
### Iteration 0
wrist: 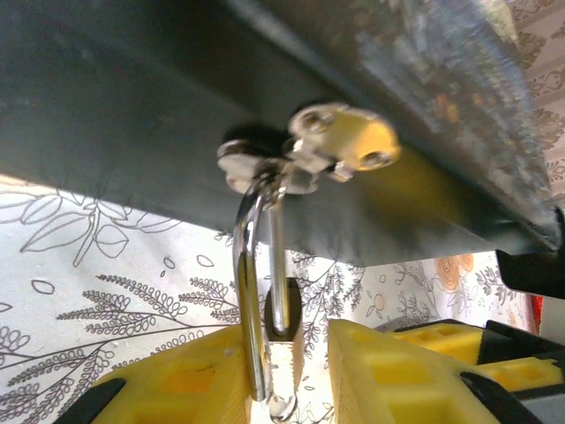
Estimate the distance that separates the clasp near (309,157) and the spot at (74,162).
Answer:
5.7 cm
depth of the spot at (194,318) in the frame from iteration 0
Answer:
11.4 cm
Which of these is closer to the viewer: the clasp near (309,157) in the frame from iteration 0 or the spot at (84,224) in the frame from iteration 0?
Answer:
the clasp near (309,157) in the frame from iteration 0

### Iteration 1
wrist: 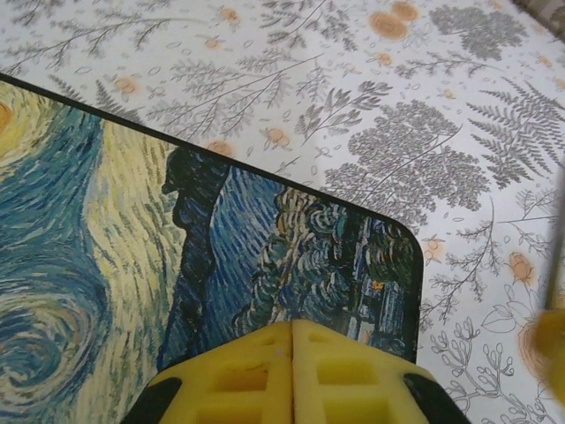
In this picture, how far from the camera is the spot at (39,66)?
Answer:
22.4 cm
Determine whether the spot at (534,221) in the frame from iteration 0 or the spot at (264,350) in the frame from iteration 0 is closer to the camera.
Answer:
the spot at (264,350) in the frame from iteration 0
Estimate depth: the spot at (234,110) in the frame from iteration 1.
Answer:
24.3 cm
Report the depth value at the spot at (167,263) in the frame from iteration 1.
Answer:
9.8 cm
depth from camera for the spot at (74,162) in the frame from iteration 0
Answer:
8.1 cm
